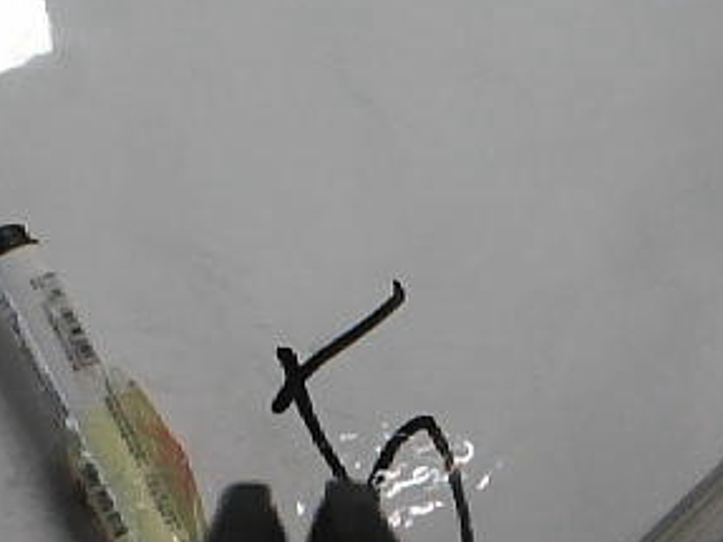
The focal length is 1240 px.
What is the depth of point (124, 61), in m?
0.35
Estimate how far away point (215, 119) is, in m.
0.36
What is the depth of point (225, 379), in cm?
32.7
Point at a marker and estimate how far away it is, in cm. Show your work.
Pixel: (86, 424)
Edge pixels: (58, 425), (135, 383)
Apparent size = √((135 − 58)² + (425 − 383)²) = 88 px
Real size ≈ 2.1 cm
Depth = focal length × real size ÷ apparent size = 1240 × 2.1 ÷ 88 = 29.6 cm
